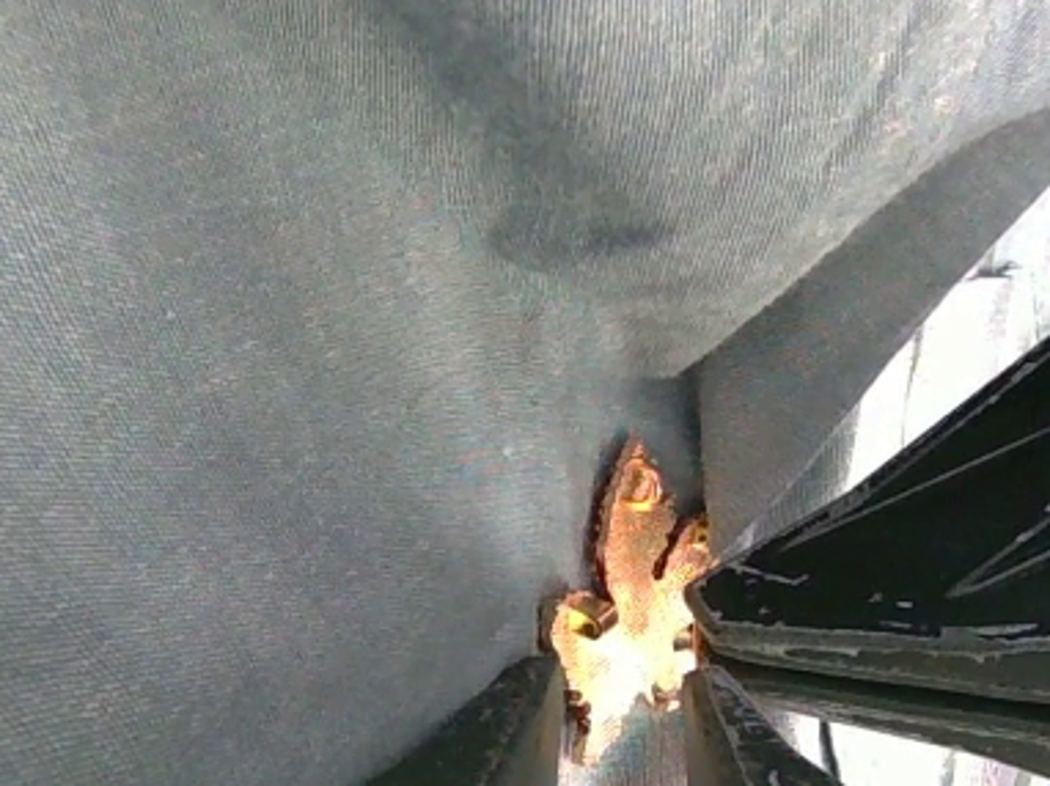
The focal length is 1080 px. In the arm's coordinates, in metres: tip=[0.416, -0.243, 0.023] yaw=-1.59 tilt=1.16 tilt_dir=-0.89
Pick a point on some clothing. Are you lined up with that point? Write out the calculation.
Clothing: at (155, 372)
Where the gripper would land if lowered straight down: (568, 675)
Error right in the image ≈ -0.062 m
Error up in the image ≈ 0.046 m
Image right, in the arm's axes = (cos(yaw), sin(yaw)) = (cos(-1.59), sin(-1.59)) = (-0.019, -1.000)
Image up, in the arm's axes = (-sin(yaw), cos(yaw)) = (1.000, -0.019)
Move = error right × image right + error up × image up = -0.062 × (-0.019, -1.000) + 0.046 × (1.000, -0.019) = (0.047, 0.061) m
New position = tip + move = (0.416, -0.243) + (0.047, 0.061) = (0.463, -0.182) m
Length of the move = √(0.047² + 0.061²) = 0.077 m
Lined up (within 0.02 m)? 0.077 ≥ 0.02, so no
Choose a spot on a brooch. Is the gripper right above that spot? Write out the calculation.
Brooch: at (622, 597)
Where the gripper would land if lowered straight down: (568, 675)
Error right in the image ≈ 0.013 m
Error up in the image ≈ 0.008 m
Image right, in the arm's axes = (cos(yaw), sin(yaw)) = (cos(-1.59), sin(-1.59)) = (-0.019, -1.000)
Image up, in the arm's axes = (-sin(yaw), cos(yaw)) = (1.000, -0.019)
Move = error right × image right + error up × image up = 0.013 × (-0.019, -1.000) + 0.008 × (1.000, -0.019) = (0.008, -0.013) m
New position = tip + move = (0.416, -0.243) + (0.008, -0.013) = (0.424, -0.256) m
Length of the move = √(0.008² + (-0.013)²) = 0.015 m
Lined up (within 0.02 m)? 0.015 < 0.02, so yes
